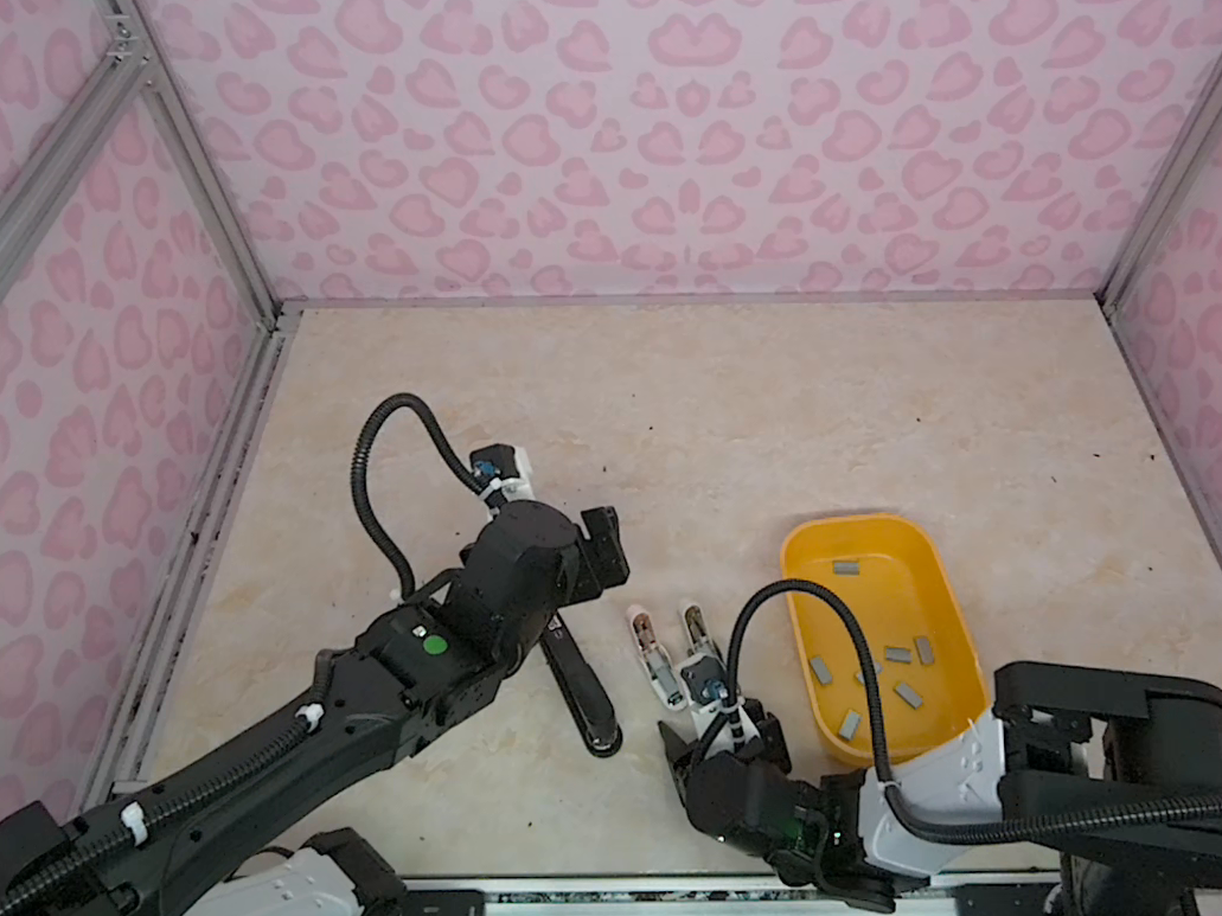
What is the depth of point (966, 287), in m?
1.267
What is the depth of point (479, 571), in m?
0.606
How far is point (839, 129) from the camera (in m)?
1.073
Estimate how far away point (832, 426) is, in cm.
109.8
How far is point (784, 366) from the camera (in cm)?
116.7
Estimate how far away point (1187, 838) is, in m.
0.438
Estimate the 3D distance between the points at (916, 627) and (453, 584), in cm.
53.3
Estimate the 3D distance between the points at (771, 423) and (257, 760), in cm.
73.4
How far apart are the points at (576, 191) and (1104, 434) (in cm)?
72.3
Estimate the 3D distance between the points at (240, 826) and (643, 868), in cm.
43.6
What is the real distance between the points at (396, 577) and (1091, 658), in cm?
70.9
